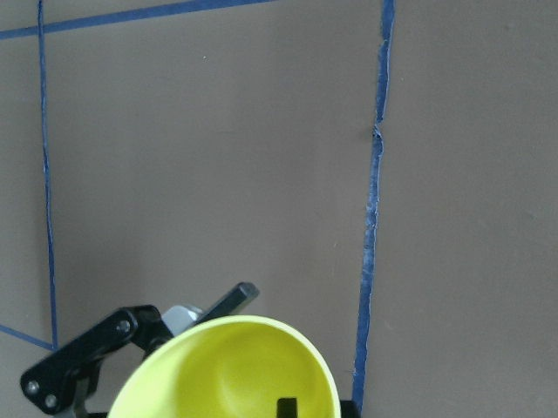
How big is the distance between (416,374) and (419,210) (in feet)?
0.432

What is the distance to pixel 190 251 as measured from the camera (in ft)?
1.333

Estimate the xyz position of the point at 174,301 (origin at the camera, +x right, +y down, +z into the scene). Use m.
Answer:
(-0.111, 0.099, 0.424)

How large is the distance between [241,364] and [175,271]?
239mm

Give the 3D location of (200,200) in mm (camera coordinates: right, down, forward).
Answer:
(-77, -7, 393)

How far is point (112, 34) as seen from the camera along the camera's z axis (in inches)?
16.47

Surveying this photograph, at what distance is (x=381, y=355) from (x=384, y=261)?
0.079m

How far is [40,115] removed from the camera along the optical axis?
0.484 meters

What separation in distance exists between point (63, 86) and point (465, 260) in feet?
1.488

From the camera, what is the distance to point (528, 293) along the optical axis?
27.8 centimetres

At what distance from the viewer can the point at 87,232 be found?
472 mm

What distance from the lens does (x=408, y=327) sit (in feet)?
1.043

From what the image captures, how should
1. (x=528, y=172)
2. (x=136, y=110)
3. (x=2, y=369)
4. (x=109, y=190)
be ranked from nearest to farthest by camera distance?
(x=528, y=172), (x=136, y=110), (x=109, y=190), (x=2, y=369)

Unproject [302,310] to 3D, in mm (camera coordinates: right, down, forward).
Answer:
(20, 91, 358)

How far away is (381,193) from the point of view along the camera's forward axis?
0.315 m

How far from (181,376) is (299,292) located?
0.187 m

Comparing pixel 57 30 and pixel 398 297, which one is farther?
pixel 57 30

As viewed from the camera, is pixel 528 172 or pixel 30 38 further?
pixel 30 38

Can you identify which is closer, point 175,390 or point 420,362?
point 175,390

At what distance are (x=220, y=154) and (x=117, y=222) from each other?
0.519 ft

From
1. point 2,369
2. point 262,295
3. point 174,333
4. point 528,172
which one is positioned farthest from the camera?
point 2,369

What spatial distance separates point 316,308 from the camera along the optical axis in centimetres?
35.2

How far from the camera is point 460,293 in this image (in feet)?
0.977
